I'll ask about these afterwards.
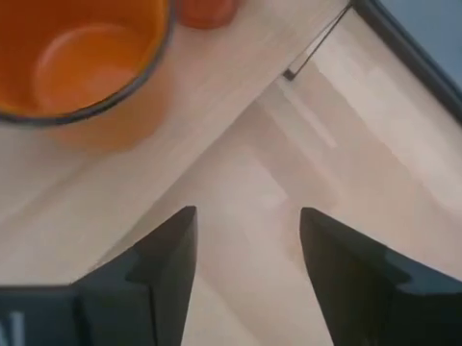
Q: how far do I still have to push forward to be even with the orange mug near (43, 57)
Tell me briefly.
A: 12.3 cm along the approach axis.
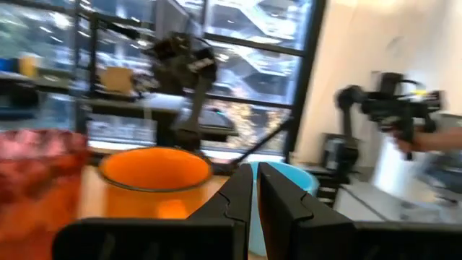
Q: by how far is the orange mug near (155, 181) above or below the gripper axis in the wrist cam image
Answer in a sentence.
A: That's 9.3 cm down, gripper frame.
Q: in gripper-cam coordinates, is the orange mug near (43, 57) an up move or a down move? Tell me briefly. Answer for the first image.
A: Needs to go up.
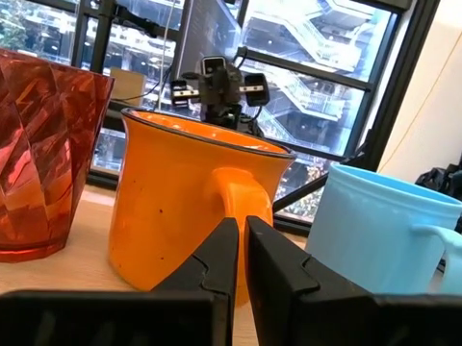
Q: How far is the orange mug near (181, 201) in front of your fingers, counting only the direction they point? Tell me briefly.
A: Something like 4.4 cm.
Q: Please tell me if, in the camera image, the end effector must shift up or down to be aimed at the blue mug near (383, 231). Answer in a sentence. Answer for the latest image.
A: Move the hand down.
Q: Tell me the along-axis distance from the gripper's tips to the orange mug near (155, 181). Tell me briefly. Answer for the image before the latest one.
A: Approximately 14.2 cm.
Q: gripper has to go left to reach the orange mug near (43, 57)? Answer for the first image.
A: yes
